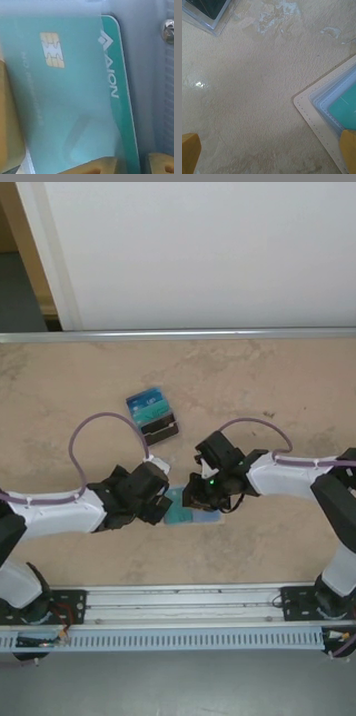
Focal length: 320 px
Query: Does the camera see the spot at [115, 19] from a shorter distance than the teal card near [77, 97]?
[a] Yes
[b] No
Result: a
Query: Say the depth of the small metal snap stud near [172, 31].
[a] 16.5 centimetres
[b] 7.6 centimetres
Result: b
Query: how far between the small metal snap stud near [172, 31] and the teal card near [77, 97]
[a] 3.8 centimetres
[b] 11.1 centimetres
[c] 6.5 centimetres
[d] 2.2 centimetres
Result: a
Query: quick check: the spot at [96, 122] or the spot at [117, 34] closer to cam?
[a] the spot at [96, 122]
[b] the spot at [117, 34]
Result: b
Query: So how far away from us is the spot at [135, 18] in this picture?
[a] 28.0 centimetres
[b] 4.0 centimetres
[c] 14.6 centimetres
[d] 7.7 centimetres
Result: d
